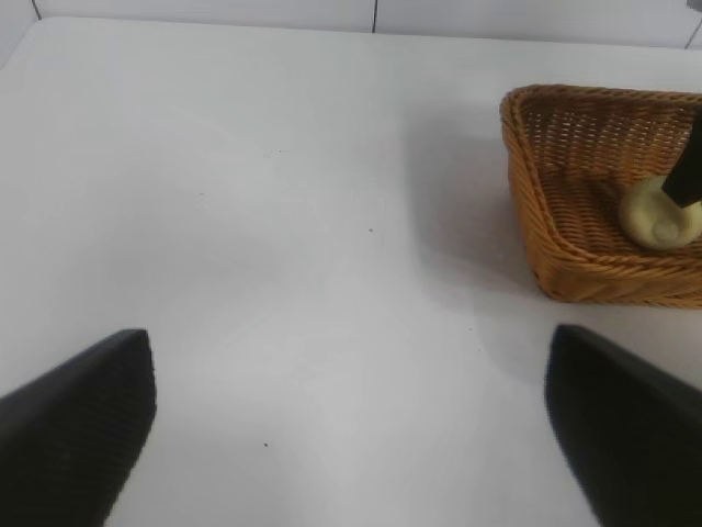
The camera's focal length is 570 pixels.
<question>Is the pastry @ (661, 213) nearer than 20cm to the camera or not? (Y/N)</question>
<answer>N</answer>
<question>Estimate, in the real 3D scene, the distance from the pastry @ (661, 213) to the spot at (375, 270). In cm, please. Round it.</question>
<answer>24cm</answer>
<question>Work out how far the spot at (91, 426) is from the camera's viewpoint. In cm, please. Round it.</question>
<answer>10cm</answer>
<question>Estimate how far from the lens the spot at (565, 314) is. In cm, please. Round it.</question>
<answer>44cm</answer>
<question>Taking 65cm as the threshold, is the spot at (615, 289) beyond it from the camera? (Y/N)</question>
<answer>N</answer>
<question>Depth to the spot at (517, 122), please. In cm, please. Round it.</question>
<answer>47cm</answer>
